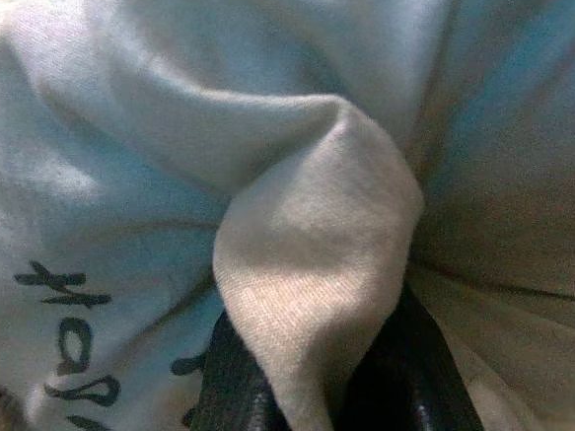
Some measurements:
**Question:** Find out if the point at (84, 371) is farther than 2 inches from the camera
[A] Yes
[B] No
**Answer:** A

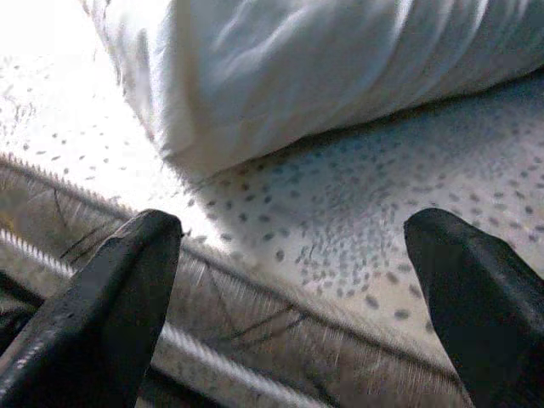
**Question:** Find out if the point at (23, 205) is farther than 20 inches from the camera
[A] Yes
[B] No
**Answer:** B

